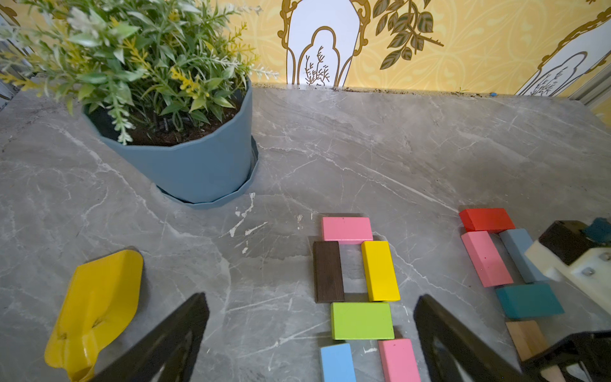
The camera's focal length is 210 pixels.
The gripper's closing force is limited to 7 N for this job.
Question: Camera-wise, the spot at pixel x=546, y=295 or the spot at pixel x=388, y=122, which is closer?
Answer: The spot at pixel x=546, y=295

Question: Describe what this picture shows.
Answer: A grey marbled surface holds a leafy plant in a blue pot, a yellow scoop and several colourful rectangular blocks, with patterned yellow wallpaper behind and dark gripper fingers at the bottom edge.

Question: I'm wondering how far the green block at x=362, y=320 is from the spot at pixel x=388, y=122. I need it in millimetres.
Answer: Around 309 millimeters

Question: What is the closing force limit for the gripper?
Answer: The closing force limit is 7 N.

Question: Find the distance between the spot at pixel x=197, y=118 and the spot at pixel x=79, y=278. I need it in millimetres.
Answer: Around 192 millimeters

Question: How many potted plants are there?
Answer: One potted plant

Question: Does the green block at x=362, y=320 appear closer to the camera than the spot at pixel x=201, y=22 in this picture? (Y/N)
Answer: N

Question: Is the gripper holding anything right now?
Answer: No, the gripper's fingers are open and it doesn't appear to be holding anything.

